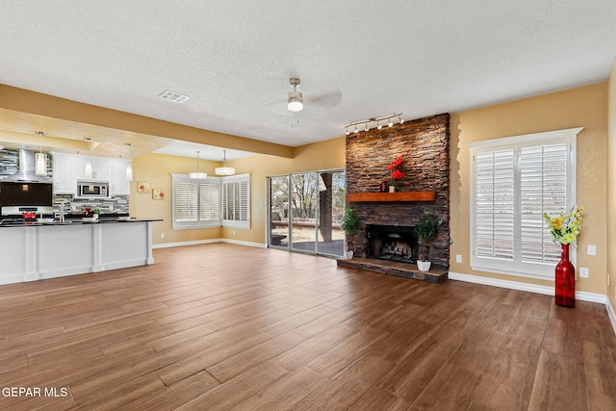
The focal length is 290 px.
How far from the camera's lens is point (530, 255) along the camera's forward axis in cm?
423

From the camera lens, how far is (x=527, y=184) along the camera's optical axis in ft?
14.0

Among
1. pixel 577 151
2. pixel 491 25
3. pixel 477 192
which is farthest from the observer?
pixel 477 192

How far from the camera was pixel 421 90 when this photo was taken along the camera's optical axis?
4043 millimetres

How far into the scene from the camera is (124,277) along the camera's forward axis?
202 inches

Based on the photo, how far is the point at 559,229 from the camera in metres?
3.71

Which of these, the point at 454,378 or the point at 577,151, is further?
the point at 577,151

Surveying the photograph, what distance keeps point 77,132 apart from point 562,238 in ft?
24.9

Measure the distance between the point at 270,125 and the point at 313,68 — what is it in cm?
251

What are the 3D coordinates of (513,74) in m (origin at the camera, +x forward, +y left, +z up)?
(3.53, -2.50, 1.59)

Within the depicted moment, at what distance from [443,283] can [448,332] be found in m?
2.03

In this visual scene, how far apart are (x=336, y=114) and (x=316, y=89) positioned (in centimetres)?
113

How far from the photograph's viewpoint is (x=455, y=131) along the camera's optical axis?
16.3 feet

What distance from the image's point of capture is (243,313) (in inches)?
134

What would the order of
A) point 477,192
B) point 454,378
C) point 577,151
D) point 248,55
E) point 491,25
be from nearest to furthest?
1. point 454,378
2. point 491,25
3. point 248,55
4. point 577,151
5. point 477,192

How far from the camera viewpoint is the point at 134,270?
568 centimetres

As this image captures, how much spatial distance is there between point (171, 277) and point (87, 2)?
4.10 meters

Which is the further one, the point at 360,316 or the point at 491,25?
the point at 360,316

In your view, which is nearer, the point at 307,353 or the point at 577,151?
the point at 307,353

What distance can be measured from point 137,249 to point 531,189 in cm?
724

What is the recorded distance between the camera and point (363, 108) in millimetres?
4758

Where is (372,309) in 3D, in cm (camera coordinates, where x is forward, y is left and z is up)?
(352, -78, -126)

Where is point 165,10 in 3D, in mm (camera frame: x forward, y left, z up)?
(2371, 1167, 1595)
